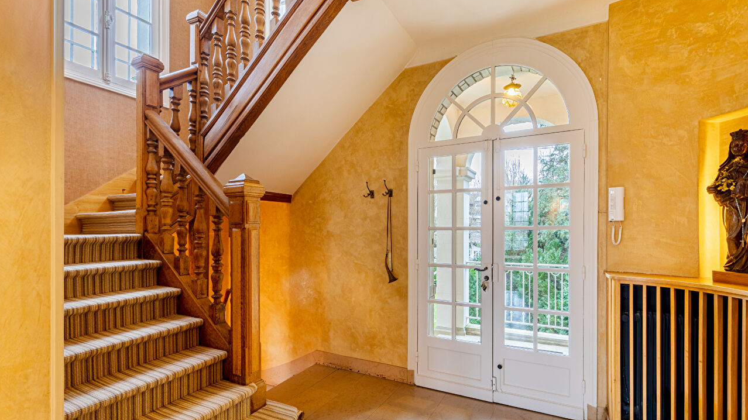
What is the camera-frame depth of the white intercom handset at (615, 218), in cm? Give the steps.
Edge pixels: (615, 187), (615, 245)
Real size across the line of sight ≈ 39.0 cm
Size in pixels = 245 − 187 = 58 px
Focal length ≈ 360 px
Distance = focal length × real size / size in pixels = 360 × 39.0 / 58 = 242.1 cm
